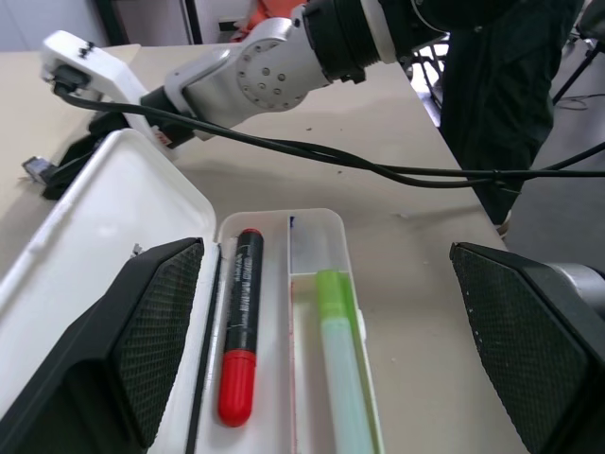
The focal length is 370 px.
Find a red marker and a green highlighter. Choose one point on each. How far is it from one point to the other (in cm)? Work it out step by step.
Red marker: pixel (240, 331), depth ≈ 19.4 cm
Green highlighter: pixel (337, 349), depth ≈ 18.1 cm
Gap across the image ≈ 5.0 cm
Depth gap = 19.4 − 18.1 = 1.3 cm
Distance = √(gap across the image² + depth gap²) = √(5.0² + 1.3²) = 5.2 cm
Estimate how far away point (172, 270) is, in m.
0.081
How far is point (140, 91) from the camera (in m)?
0.295
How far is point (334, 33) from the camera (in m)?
0.241
